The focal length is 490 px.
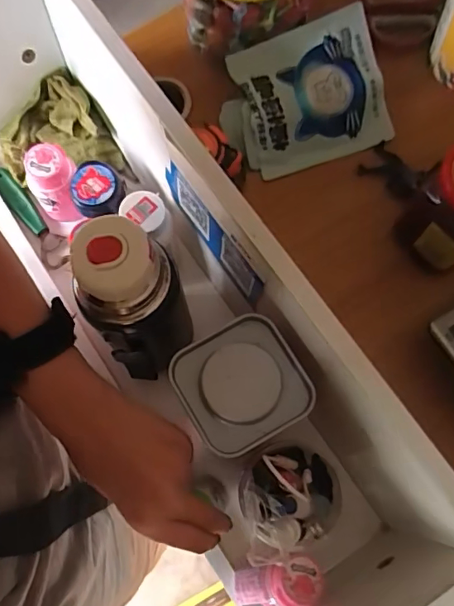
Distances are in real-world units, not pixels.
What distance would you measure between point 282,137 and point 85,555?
427 millimetres

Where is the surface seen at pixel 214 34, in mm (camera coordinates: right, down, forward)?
(-14, -263, 524)

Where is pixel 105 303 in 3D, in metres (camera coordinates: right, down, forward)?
(-0.081, 0.001, 0.323)

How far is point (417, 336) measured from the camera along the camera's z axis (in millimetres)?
465

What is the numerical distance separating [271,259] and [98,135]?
0.287 m

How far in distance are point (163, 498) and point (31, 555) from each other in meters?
0.102

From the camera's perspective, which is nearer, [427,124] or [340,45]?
[340,45]

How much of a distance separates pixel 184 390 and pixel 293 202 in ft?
0.837

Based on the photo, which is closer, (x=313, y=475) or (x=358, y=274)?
(x=313, y=475)

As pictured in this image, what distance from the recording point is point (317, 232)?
1.655 ft

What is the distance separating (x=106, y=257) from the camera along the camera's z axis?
12.21 inches

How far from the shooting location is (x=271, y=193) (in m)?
0.523

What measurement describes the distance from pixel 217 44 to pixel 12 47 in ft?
0.655

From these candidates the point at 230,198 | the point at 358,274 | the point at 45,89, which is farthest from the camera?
the point at 45,89

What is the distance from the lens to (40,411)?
29.8cm

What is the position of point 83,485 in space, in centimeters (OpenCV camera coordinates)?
(-12.6, 16.1, 41.1)

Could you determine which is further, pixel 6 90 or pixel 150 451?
pixel 6 90

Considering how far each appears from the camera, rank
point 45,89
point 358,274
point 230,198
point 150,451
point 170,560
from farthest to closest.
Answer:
point 170,560
point 45,89
point 358,274
point 230,198
point 150,451

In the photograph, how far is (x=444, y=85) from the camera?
0.557 metres

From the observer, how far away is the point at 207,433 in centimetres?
34.2

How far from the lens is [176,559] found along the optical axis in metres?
1.127

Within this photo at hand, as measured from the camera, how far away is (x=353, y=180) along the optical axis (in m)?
0.518

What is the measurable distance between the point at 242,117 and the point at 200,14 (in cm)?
10.9
